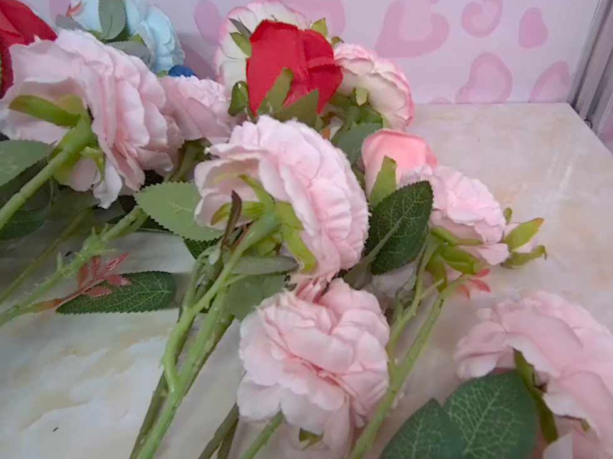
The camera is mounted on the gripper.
* **extra camera distance the point at (466, 162) compared to the point at (556, 408) (centimeters):** 19.6
* **extra camera distance the point at (369, 12) compared to the point at (85, 434) (centimeters):** 19.6
* **extra camera distance the point at (382, 72) compared to the point at (272, 424) (centimeters):** 10.8
* **3D distance between the point at (61, 198) and the point at (85, 434) (centimeters):** 11.2
